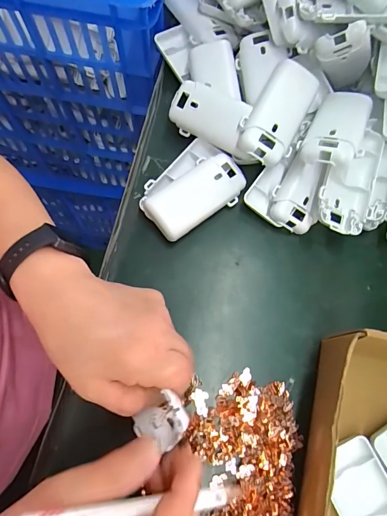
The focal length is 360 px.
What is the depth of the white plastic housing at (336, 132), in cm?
30.2
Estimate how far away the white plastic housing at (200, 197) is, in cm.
32.3
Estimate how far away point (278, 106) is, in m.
0.301
